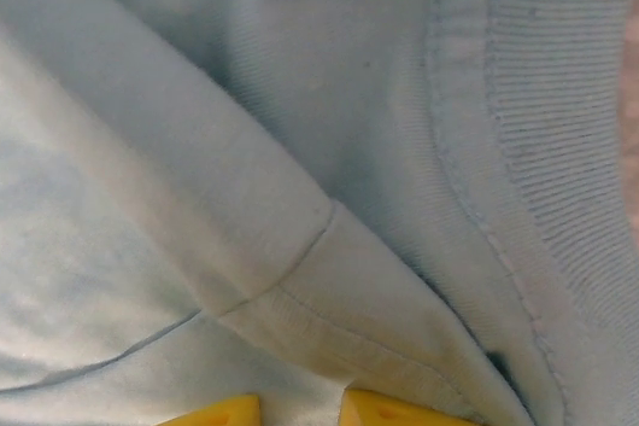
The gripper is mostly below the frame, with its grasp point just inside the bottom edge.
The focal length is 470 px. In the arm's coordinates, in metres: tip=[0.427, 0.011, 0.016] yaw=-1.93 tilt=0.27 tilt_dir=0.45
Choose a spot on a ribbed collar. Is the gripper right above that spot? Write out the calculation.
Ribbed collar: at (551, 127)
Where the gripper would land: (304, 414)
Gap right in the picture ≈ 0.039 m
Gap up in the picture ≈ 0.054 m
Picture right, in the arm's axes = (cos(yaw), sin(yaw)) = (cos(-1.93), sin(-1.93)) = (-0.352, -0.936)
Picture up, in the arm's axes = (-sin(yaw), cos(yaw)) = (0.936, -0.352)
Move = gap right · picture right + gap up · picture up = 0.039 · (-0.352, -0.936) + 0.054 · (0.936, -0.352) = (0.037, -0.056) m
Target = tip + move = (0.427, 0.011) + (0.037, -0.056) = (0.464, -0.045) m
Length of the move = √(0.037² + (-0.056)²) = 0.067 m
Lined up (within 0.02 m)? 0.067 ≥ 0.02, so no
